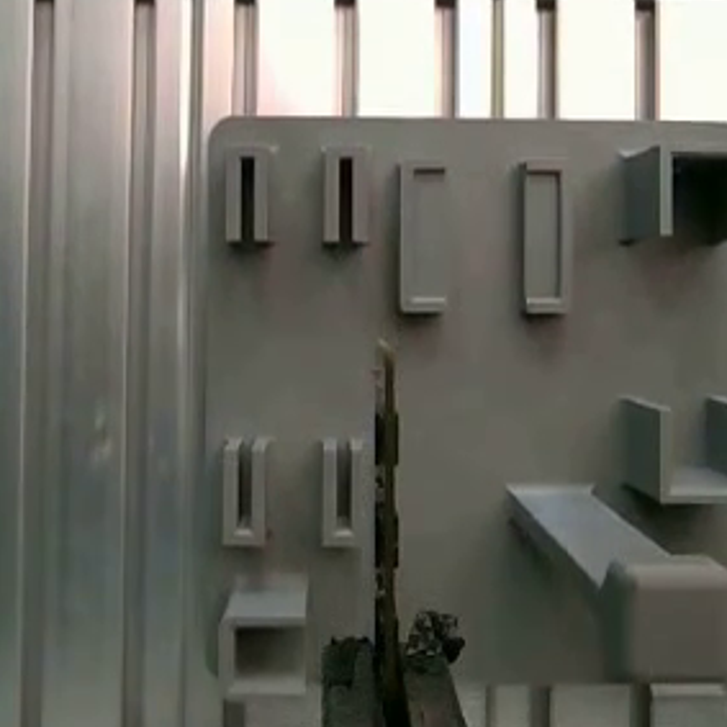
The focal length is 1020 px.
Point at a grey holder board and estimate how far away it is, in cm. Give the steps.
Position in the image: (530, 314)
Opposite edges: (469, 679), (485, 122)
Size in pixels = √((485 - 469)² + (679 - 122)²) = 557 px
True size ≈ 21.4 cm
Distance from the camera = focal length · true size / size in pixels = 1020 · 21.4 / 557 = 39.2 cm
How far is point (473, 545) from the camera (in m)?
0.390
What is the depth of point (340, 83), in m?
0.400
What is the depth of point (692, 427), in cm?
38.9
